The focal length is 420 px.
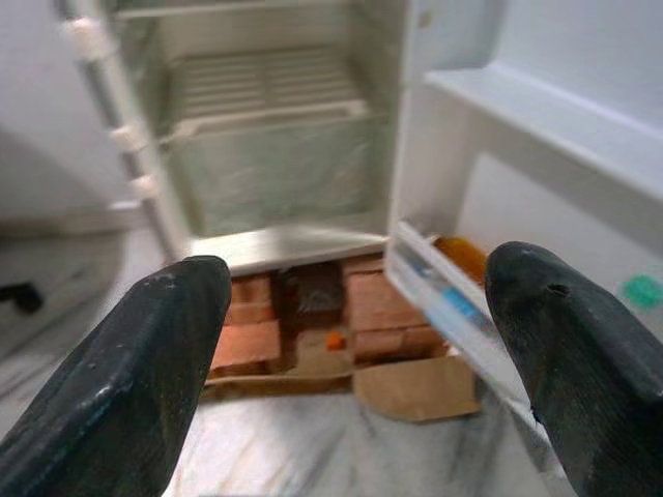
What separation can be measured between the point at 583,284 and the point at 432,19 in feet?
1.445

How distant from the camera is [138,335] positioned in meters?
0.063

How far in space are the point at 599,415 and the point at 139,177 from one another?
0.645 meters

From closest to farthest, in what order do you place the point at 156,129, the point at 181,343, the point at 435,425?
the point at 181,343 < the point at 156,129 < the point at 435,425

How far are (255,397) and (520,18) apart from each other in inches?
30.42

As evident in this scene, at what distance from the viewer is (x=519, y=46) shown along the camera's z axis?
43.4cm

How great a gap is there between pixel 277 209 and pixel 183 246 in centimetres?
19.1

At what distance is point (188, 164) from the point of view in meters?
0.721

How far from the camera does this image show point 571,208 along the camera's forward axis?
0.447 m

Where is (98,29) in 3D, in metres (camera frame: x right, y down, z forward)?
(-0.278, -0.257, 0.496)

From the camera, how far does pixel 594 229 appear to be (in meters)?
0.431

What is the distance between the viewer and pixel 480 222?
0.588 meters

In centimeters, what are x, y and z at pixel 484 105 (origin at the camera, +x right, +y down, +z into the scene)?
(14.8, -14.1, 41.7)

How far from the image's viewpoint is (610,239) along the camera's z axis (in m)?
0.417

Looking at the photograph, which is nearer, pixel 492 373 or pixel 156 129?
pixel 492 373

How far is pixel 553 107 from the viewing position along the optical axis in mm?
393

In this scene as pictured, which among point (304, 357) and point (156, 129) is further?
point (304, 357)

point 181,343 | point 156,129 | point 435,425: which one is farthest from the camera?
point 435,425

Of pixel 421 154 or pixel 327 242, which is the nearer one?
pixel 421 154

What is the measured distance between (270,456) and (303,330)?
0.265m

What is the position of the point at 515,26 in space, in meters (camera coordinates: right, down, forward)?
(0.186, -0.227, 0.431)

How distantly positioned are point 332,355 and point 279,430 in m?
0.182

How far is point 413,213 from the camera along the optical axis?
618 millimetres
